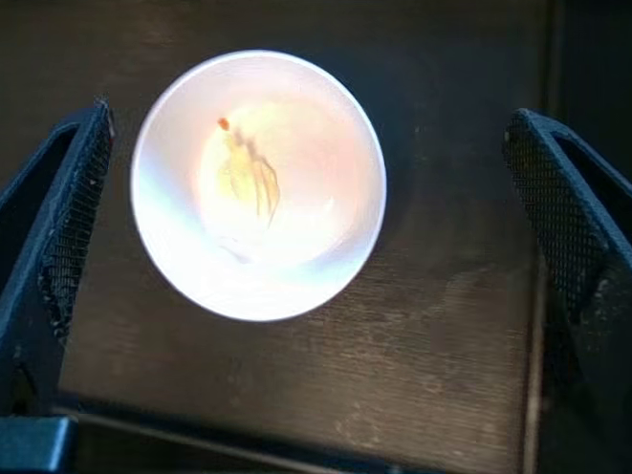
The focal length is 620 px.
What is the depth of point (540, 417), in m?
0.283
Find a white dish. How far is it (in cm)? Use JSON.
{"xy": [259, 247], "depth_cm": 32.0}
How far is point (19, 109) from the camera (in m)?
0.388
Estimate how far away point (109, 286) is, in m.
0.360
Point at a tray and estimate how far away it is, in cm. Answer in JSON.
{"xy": [391, 377], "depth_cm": 30.5}
